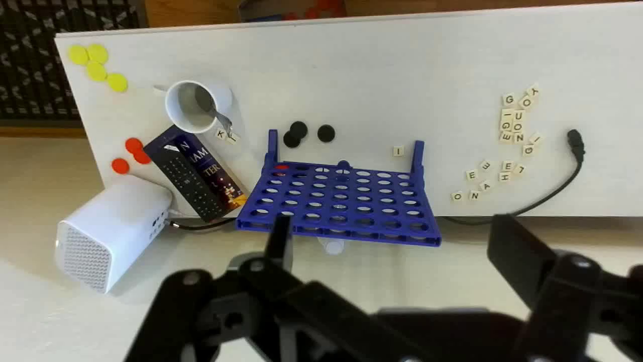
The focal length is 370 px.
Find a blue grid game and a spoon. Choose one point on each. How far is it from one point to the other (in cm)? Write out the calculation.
Blue grid game: pixel (342, 200), depth: about 53.0 cm
Spoon: pixel (216, 114), depth: about 55.4 cm
Gap in the image plane: about 22.8 cm
Depth gap = 55.4 - 53.0 = 2.4 cm
Straight-line distance = sqrt(gap in the image plane^2 + depth gap^2) = sqrt(22.8^2 + 2.4^2) = 22.9 cm
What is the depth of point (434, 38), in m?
0.584
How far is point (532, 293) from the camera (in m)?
0.129
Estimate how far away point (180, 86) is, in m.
0.570
